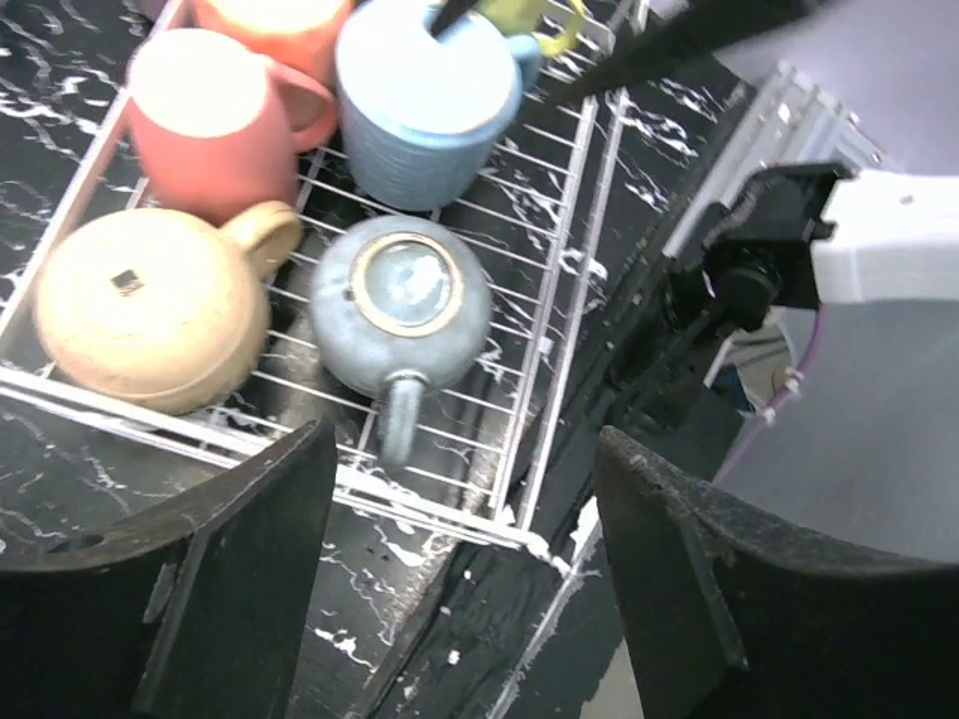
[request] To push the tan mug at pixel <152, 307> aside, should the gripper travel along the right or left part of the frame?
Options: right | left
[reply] left
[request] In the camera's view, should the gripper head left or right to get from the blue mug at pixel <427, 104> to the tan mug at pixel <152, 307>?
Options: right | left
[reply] left
